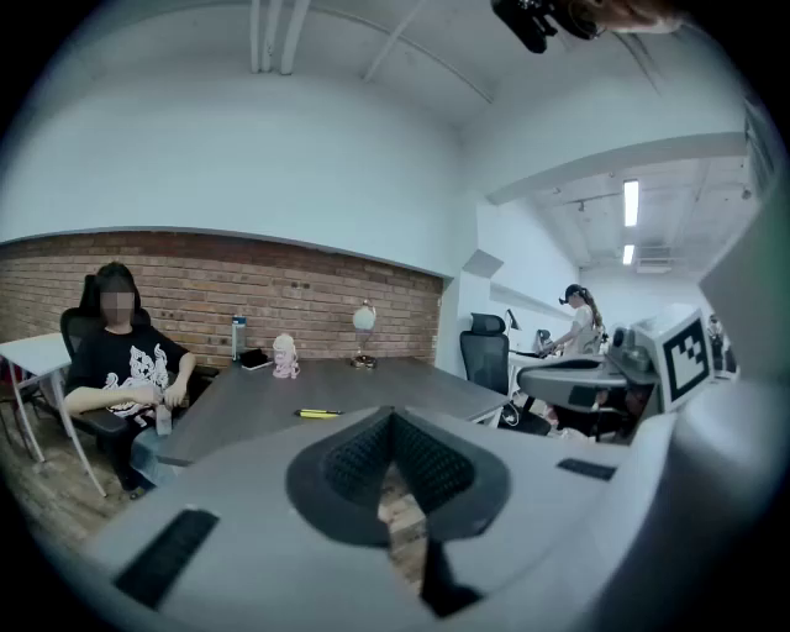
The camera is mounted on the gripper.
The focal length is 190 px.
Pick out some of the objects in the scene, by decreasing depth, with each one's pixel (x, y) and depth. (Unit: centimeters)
black office chair: [484, 348], 133.2 cm
black wallet: [252, 359], 82.0 cm

